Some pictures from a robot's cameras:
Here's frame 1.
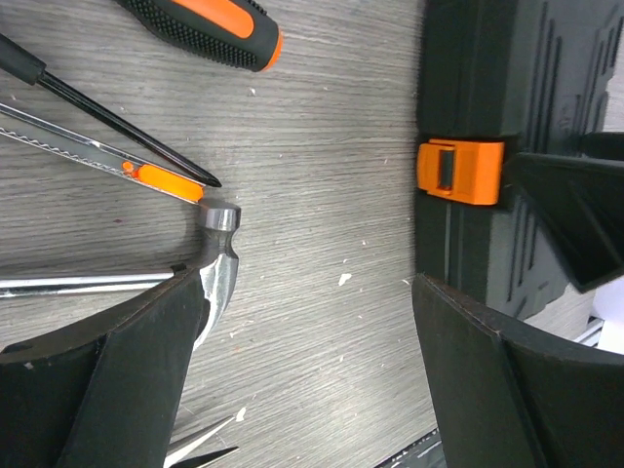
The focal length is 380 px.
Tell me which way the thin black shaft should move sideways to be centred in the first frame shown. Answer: Right.
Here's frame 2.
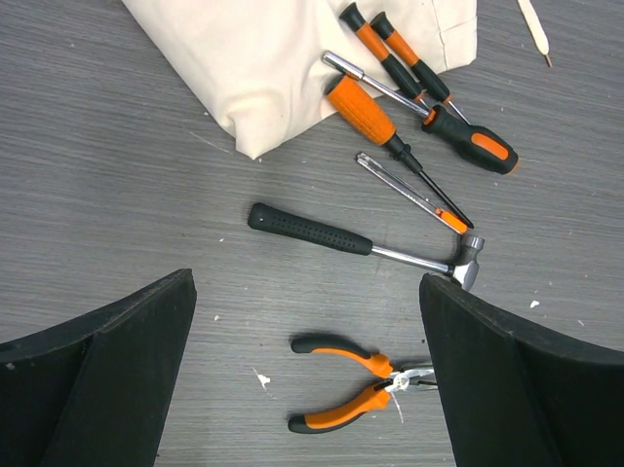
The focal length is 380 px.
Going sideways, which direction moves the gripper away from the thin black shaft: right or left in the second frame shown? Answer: Left.
